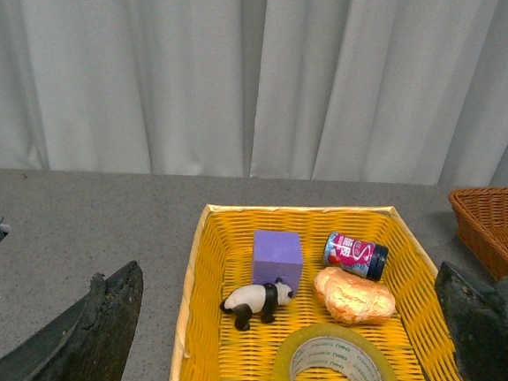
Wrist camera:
[request] How far laterally do the gripper fingers have to travel to be aligned with the bright yellow woven tray at x=221, y=364? Use a full sentence.
[reply] The left-right offset of the bright yellow woven tray at x=221, y=364 with respect to the end effector is 0.04 metres left.
[request] For the bright yellow woven tray at x=221, y=364, give the up-or-down offset from the gripper's boresight in the wrist image. Use a full sentence.
[reply] On the wrist cam picture, the bright yellow woven tray at x=221, y=364 is away from where the fingers aim, vertically, by 0.26 metres down.
[request] In the approach direction, what's the distance between the fingertips and the bright yellow woven tray at x=221, y=364? Use a full sentence.
[reply] The bright yellow woven tray at x=221, y=364 lies ahead of the gripper tips, along the gripper axis, by 0.16 metres.
